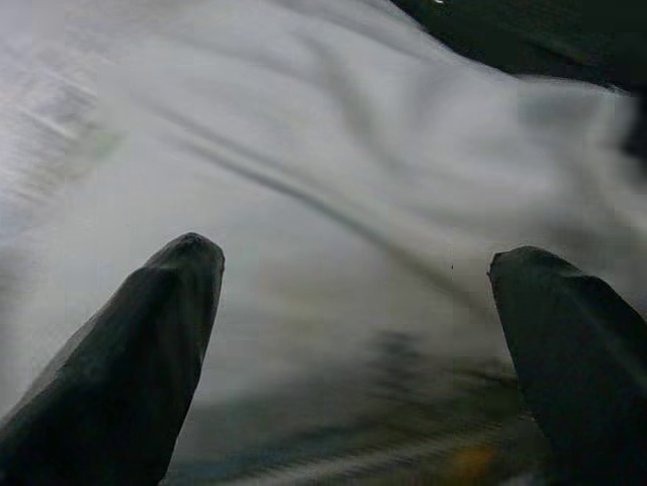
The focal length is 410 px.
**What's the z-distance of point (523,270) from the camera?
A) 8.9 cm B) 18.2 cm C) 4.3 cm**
A)

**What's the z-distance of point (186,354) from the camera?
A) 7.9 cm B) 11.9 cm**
A)

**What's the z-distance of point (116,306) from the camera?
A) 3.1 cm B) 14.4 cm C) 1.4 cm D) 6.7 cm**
D)

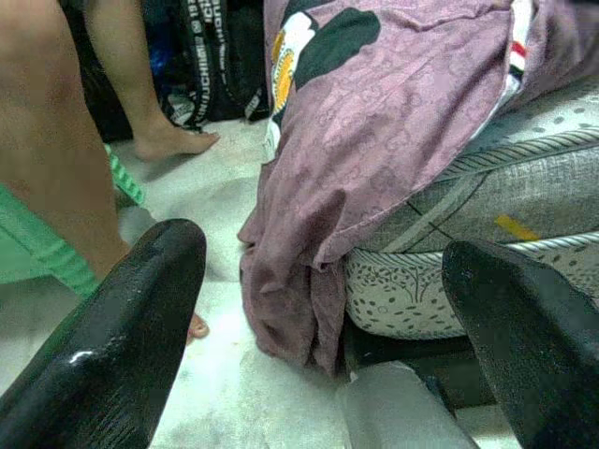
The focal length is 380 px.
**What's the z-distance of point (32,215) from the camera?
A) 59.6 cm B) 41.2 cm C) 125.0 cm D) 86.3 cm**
A)

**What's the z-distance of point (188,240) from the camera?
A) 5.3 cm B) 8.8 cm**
B)

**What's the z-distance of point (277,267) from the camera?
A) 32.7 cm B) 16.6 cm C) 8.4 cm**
A)

